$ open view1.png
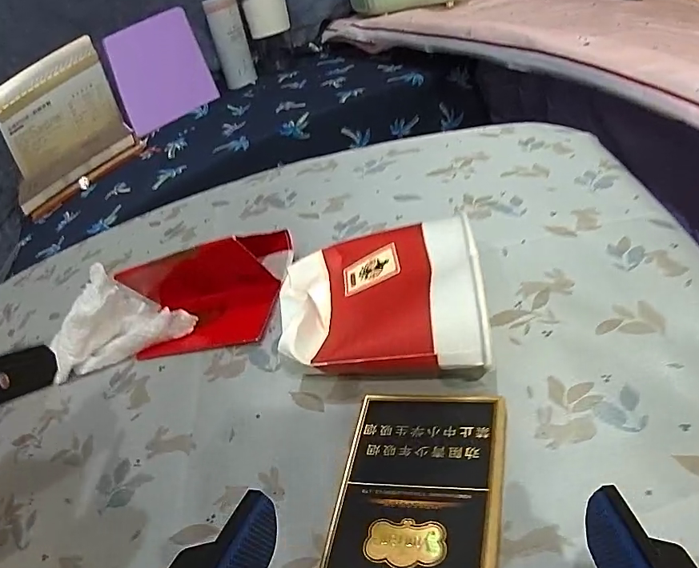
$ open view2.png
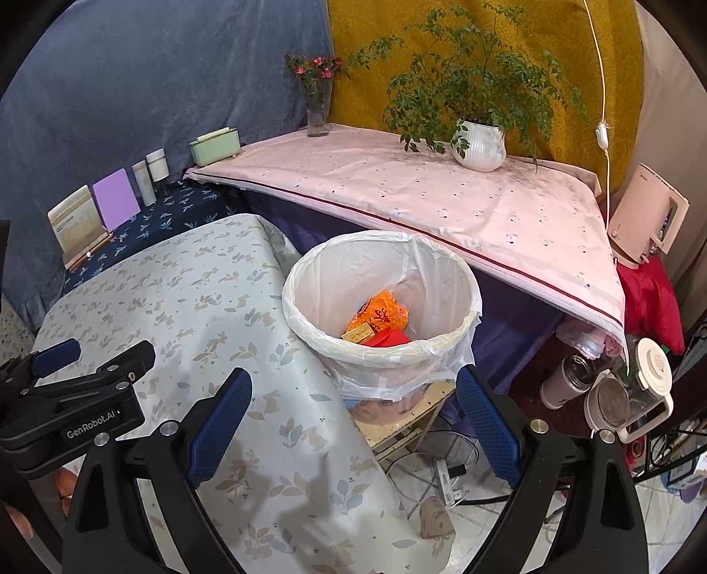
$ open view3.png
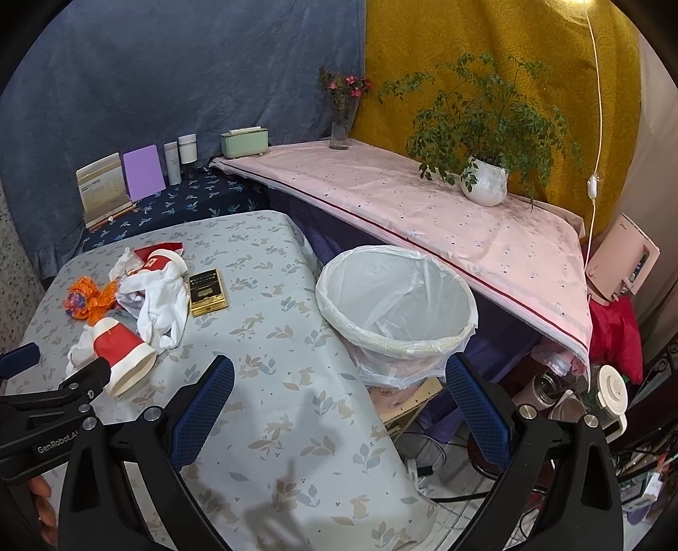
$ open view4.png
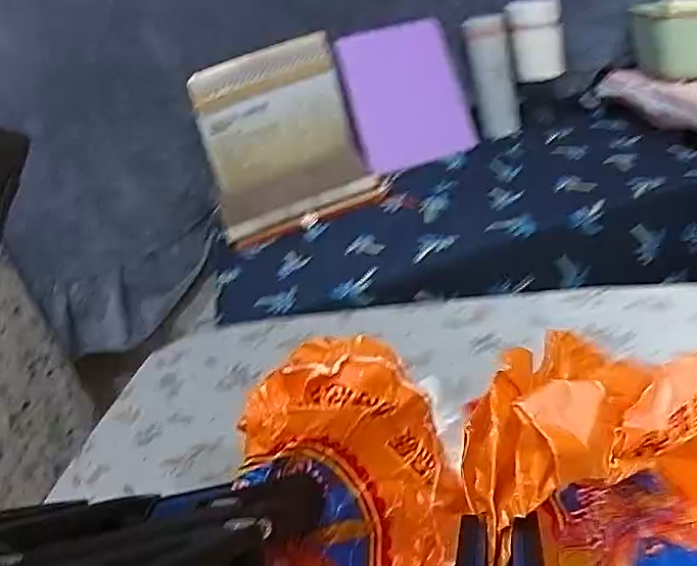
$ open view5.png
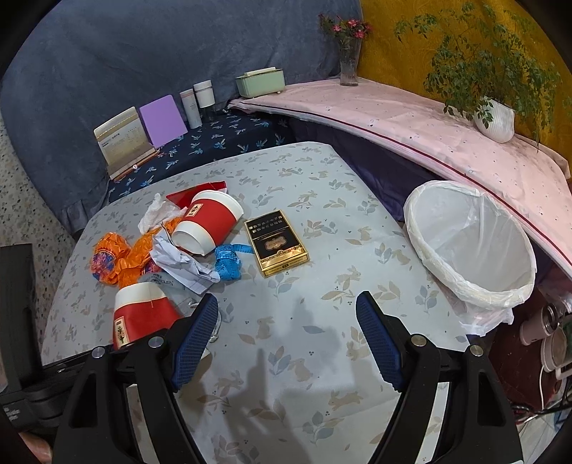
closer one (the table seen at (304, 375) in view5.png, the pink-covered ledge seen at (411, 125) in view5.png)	table
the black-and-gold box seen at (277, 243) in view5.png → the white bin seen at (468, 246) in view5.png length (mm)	393
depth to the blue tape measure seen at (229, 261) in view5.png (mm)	249
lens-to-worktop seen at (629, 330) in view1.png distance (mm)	192
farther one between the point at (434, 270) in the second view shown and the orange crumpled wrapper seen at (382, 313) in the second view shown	orange crumpled wrapper seen at (382, 313) in the second view shown
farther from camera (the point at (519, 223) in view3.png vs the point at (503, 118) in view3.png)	point at (519, 223) in view3.png
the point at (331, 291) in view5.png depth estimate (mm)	224
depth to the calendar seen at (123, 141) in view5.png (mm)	661
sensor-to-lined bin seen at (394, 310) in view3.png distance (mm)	551
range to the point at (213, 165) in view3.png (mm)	978
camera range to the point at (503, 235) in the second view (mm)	380
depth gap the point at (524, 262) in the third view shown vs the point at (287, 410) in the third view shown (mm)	213
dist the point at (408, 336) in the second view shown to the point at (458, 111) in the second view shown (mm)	649
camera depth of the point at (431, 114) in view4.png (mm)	918
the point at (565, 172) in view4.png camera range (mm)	771
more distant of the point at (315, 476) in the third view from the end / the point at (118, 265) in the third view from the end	point at (118, 265) in the third view from the end
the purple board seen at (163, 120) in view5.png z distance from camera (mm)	735
